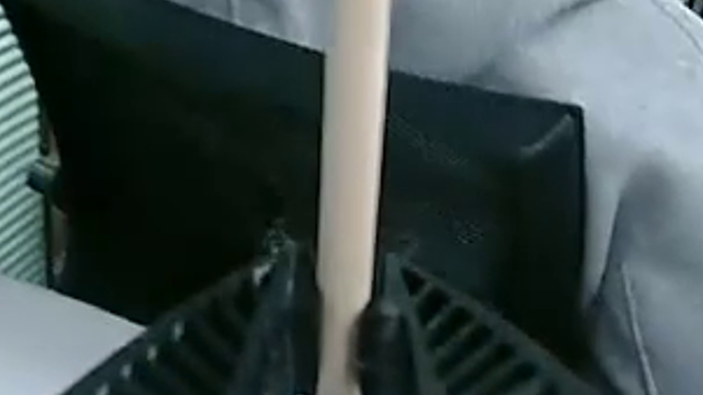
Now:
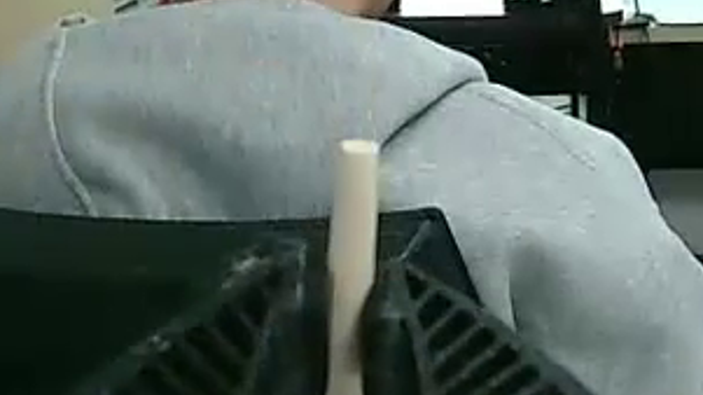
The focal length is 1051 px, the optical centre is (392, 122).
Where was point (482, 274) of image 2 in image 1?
[597, 179]
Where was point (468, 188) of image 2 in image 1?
[612, 90]
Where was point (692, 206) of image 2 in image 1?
out of view
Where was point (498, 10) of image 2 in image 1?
out of view
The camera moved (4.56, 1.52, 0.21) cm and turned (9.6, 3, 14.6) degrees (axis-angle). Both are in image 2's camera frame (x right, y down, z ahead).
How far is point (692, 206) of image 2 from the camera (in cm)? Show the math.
In image 1: out of view, so can't triangulate
Depth by eye ≈ 206.0 cm
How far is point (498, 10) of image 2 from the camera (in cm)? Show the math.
In image 1: out of view, so can't triangulate
Depth by eye ≈ 123.2 cm
